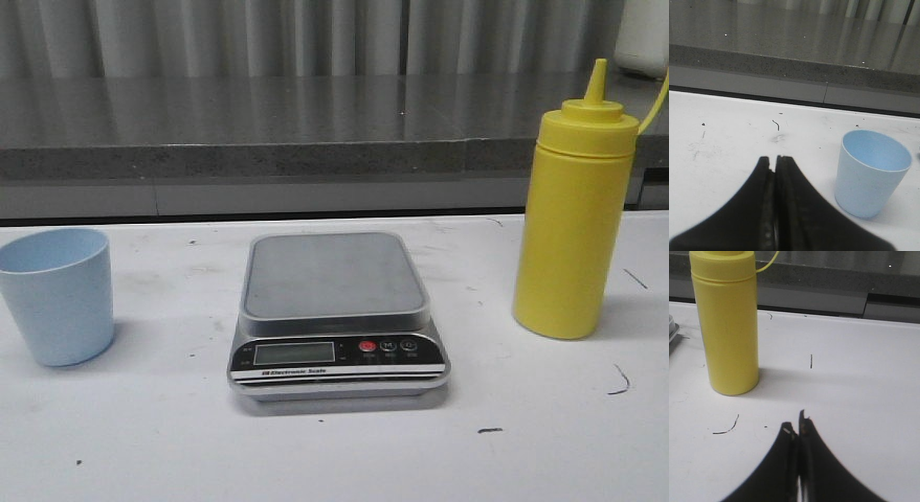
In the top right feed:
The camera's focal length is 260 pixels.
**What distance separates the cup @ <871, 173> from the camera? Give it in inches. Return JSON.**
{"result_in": 10.4}

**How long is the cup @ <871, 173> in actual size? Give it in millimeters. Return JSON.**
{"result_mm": 102}

